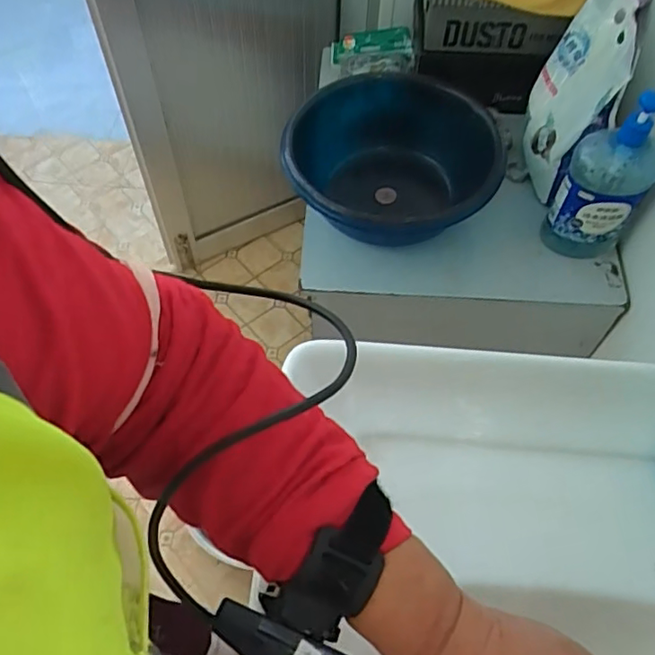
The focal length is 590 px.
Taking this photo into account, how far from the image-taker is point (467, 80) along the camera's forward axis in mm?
1096

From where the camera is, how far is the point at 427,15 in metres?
1.052

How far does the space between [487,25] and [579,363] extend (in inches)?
31.22

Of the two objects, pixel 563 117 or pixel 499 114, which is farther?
pixel 499 114

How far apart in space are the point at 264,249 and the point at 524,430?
4.190 feet

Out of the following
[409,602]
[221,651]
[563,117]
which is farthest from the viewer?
[221,651]

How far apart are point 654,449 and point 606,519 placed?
0.066 metres

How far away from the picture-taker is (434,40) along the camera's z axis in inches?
41.57

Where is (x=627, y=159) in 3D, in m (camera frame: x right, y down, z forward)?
(0.409, -0.229, 0.806)

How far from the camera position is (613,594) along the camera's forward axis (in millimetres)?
393

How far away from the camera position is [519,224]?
100.3 cm

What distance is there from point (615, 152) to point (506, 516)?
0.604m

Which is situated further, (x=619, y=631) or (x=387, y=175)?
(x=387, y=175)

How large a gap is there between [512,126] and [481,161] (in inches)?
10.81

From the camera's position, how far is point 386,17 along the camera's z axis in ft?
5.146

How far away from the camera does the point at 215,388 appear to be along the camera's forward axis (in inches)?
11.26

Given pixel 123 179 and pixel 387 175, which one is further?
pixel 123 179

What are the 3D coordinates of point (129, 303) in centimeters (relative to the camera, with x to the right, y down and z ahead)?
(-8.2, -1.0, 24.5)

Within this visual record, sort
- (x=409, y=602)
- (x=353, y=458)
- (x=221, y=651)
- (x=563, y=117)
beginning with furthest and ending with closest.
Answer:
(x=221, y=651) → (x=563, y=117) → (x=353, y=458) → (x=409, y=602)

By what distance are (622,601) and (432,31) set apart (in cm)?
96.6

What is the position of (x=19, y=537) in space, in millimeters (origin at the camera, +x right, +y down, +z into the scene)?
(-81, 55, 156)

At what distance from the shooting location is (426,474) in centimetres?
43.4

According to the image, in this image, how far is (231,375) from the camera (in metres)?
0.291
